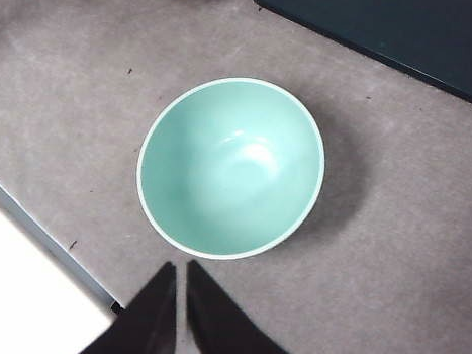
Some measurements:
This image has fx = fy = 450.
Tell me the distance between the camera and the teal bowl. 342 millimetres.
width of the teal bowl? Probably around 123 millimetres.
